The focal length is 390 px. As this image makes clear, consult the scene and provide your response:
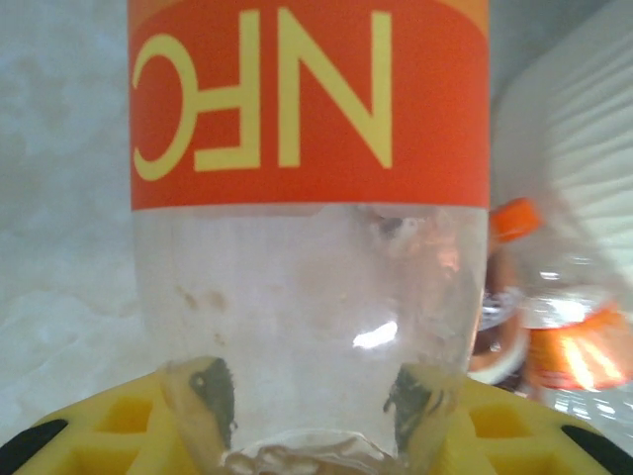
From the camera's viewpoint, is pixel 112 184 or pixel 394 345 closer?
pixel 394 345

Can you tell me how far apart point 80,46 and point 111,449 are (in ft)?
0.710

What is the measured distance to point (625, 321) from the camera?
0.214m

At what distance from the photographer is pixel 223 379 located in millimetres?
65

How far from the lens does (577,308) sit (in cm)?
21.6

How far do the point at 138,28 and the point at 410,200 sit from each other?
0.179ft

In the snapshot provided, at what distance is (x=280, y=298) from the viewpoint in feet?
0.213

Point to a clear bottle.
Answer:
[309,278]

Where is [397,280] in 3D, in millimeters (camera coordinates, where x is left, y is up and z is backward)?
(-15, -7, -65)

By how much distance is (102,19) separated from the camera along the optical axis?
20.8 centimetres

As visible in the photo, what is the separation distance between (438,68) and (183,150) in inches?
1.67

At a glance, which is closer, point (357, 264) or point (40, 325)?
point (357, 264)

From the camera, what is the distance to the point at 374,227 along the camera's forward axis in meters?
0.063

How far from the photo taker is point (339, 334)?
6.5 cm

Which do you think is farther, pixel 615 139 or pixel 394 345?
pixel 615 139

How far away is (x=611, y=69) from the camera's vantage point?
0.675ft

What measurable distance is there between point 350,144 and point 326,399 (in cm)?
4.2

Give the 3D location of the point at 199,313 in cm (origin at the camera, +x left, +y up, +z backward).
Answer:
(1.9, -1.2, -6.7)
